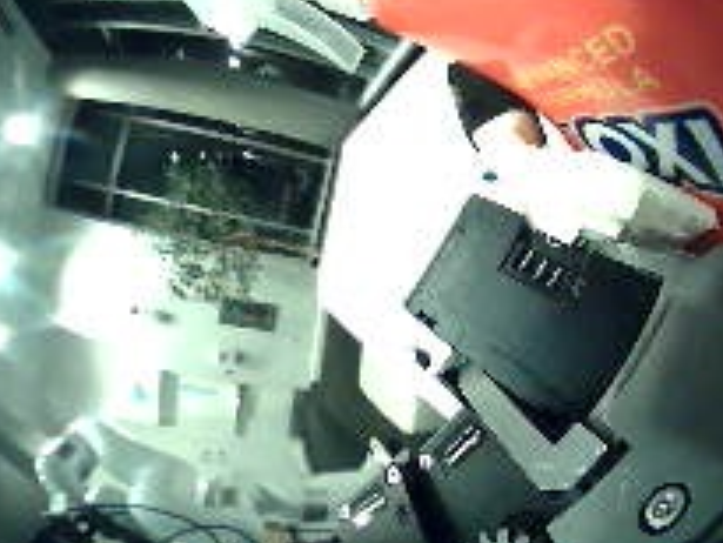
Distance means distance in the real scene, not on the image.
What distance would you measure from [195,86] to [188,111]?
0.275 m

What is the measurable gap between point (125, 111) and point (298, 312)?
3917 millimetres

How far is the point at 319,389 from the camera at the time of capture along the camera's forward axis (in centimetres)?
343.6

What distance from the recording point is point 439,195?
56.9cm

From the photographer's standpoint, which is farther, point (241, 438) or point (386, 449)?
point (241, 438)

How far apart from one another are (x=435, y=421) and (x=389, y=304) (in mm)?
756

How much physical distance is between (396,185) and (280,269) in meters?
3.119

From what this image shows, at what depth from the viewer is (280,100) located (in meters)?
2.334

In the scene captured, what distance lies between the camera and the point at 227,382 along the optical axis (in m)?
3.584

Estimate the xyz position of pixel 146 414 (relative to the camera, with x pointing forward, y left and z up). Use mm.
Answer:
(3044, 3085, -2270)

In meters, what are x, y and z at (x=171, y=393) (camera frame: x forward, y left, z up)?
(3.253, 2.702, -1.888)

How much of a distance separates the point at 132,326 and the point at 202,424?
5.902 ft

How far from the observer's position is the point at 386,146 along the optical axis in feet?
2.953

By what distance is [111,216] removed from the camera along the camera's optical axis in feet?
9.190

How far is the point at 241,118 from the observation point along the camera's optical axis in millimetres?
2293

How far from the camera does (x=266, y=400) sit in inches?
152.47

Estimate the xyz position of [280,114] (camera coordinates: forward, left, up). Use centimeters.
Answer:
(238.4, 83.8, 159.1)

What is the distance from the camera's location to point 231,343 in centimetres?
340.3

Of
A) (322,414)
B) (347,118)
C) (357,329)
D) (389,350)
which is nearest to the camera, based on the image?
(389,350)

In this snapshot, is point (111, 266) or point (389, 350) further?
point (111, 266)

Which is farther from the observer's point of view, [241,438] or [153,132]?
[241,438]

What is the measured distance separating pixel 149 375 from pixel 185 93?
3.653 m

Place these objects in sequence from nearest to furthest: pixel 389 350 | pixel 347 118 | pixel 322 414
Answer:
pixel 389 350, pixel 347 118, pixel 322 414
